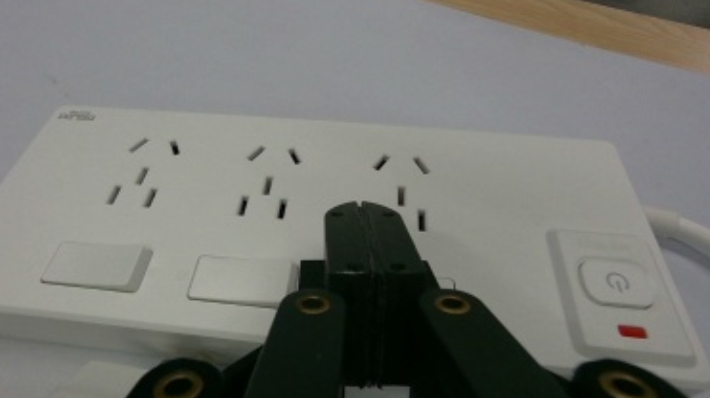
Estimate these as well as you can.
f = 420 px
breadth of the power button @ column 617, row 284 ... 0.018 m.
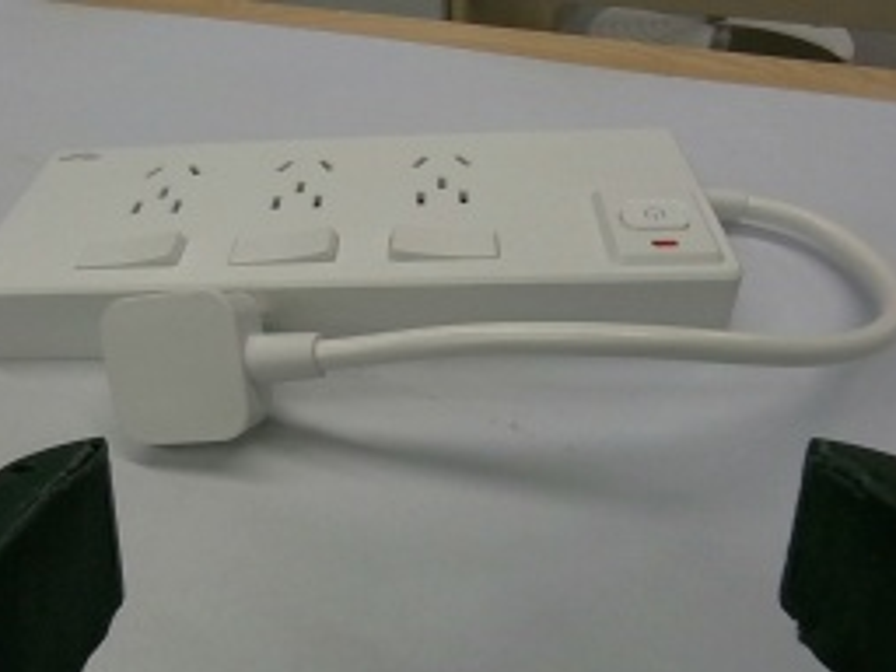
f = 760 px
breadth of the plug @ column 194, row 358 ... 0.035 m.
